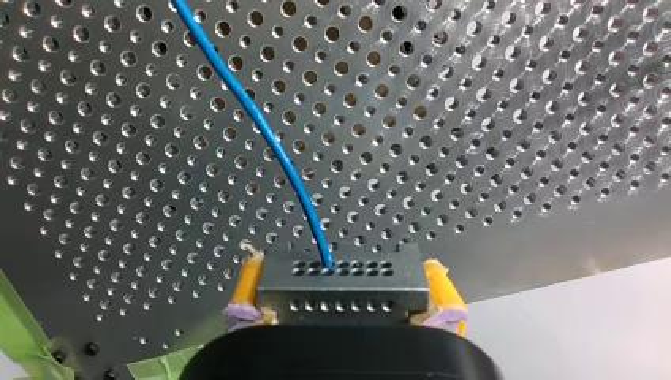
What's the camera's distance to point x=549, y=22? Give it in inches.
Around 11.0 in.

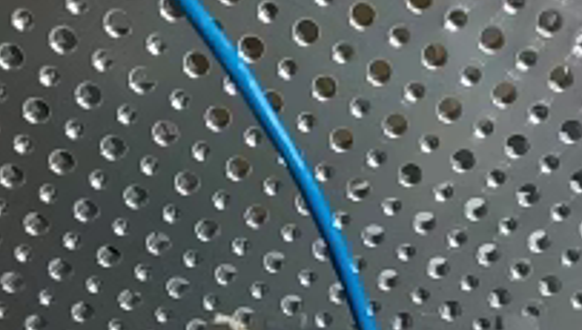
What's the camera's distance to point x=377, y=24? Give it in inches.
Around 11.7 in.

